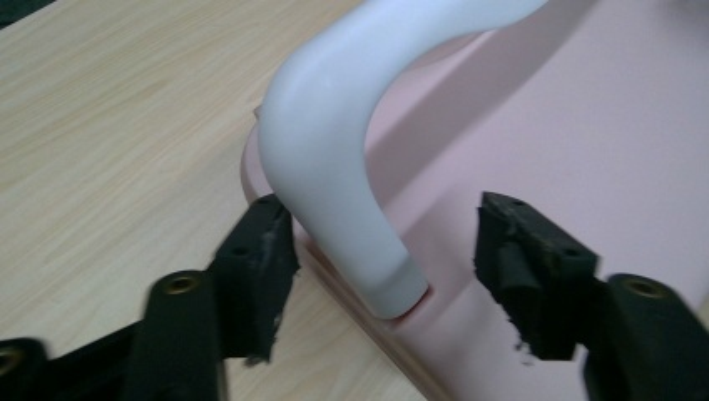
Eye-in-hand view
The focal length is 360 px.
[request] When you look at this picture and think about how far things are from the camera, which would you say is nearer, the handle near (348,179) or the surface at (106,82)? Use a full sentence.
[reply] Looking at the handle near (348,179) and the surface at (106,82), what sits nearer the lens is the handle near (348,179).
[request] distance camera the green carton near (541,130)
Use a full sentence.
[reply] I don't see a green carton.
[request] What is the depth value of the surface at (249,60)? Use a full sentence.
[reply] The surface at (249,60) lies at roughly 296 mm from the camera.
